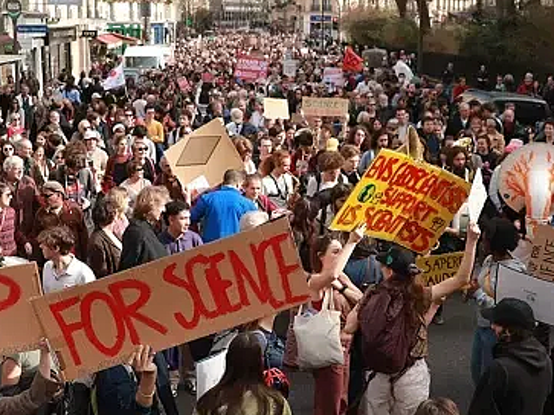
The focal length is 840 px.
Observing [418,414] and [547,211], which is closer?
[418,414]

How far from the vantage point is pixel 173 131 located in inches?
560

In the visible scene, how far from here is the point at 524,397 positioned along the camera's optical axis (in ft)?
12.9

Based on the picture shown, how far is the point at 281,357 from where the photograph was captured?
5.29m

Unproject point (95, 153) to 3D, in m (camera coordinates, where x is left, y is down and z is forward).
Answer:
(2.24, -0.67, 10.45)

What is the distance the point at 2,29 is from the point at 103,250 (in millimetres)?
23778

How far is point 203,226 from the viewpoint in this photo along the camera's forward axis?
24.7 feet

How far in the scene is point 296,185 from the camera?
9494 mm

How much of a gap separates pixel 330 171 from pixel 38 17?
27.6 metres

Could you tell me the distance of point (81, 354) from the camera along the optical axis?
3.66 meters

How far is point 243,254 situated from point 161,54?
1292 inches

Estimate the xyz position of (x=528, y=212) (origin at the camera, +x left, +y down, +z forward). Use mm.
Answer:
(-2113, 44, 7050)

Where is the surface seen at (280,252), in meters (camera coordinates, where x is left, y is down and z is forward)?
(-0.01, 0.21, 3.89)

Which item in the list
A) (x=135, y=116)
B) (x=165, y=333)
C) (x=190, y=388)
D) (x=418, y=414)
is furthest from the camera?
(x=135, y=116)

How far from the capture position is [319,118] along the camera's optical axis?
1446cm

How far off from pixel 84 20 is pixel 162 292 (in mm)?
47407

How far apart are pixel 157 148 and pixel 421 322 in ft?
27.6

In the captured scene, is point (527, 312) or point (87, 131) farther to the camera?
point (87, 131)

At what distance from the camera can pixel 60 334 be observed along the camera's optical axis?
364 cm

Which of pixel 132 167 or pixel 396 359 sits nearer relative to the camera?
pixel 396 359

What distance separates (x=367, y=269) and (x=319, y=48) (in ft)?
184

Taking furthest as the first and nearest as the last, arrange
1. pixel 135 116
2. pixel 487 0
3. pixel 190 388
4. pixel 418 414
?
pixel 487 0
pixel 135 116
pixel 190 388
pixel 418 414

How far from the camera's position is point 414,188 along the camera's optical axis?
20.3 feet
